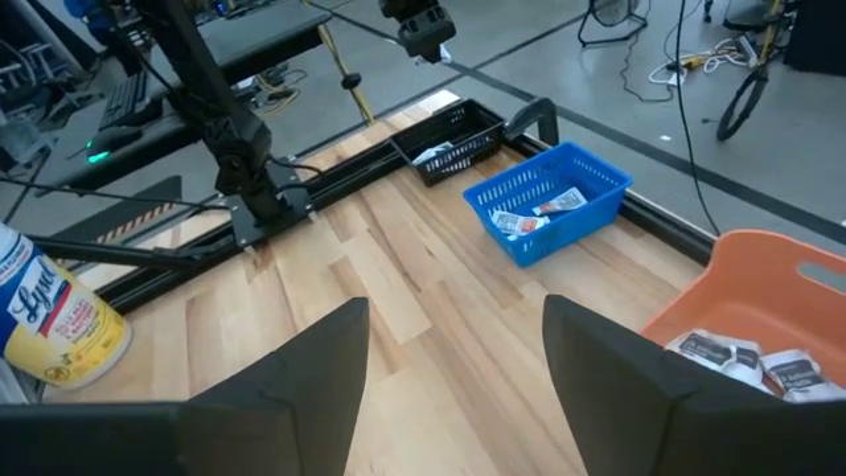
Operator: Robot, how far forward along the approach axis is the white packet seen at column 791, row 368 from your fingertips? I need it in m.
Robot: roughly 0.172m
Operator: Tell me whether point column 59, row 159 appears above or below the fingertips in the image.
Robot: above
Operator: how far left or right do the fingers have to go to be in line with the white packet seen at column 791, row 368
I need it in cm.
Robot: 27.1cm right
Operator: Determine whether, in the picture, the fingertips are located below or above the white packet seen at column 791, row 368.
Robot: above
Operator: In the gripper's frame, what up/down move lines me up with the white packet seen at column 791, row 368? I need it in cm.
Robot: 14.8cm down
